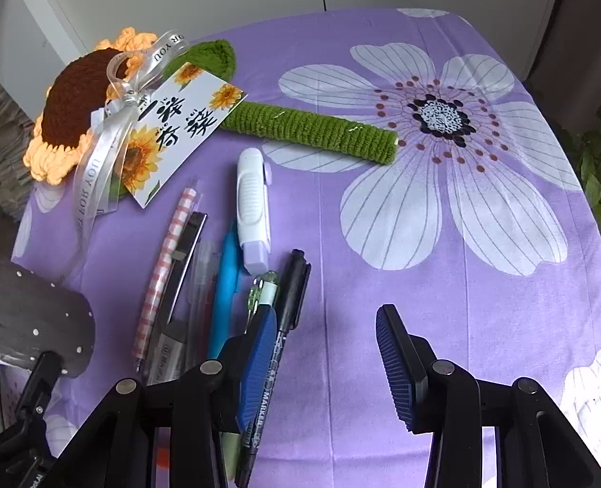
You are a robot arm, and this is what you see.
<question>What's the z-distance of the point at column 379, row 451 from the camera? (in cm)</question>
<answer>Approximately 11.8 cm</answer>
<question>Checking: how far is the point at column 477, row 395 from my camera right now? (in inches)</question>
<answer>Approximately 2.3 in</answer>
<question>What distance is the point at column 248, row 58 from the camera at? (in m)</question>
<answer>Approximately 0.256 m</answer>
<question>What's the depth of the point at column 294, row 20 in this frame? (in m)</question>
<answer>Approximately 0.278 m</answer>
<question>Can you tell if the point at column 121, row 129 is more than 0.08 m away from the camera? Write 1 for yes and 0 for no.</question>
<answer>1</answer>
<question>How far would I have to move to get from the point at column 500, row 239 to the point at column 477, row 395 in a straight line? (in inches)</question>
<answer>Approximately 4.9 in</answer>
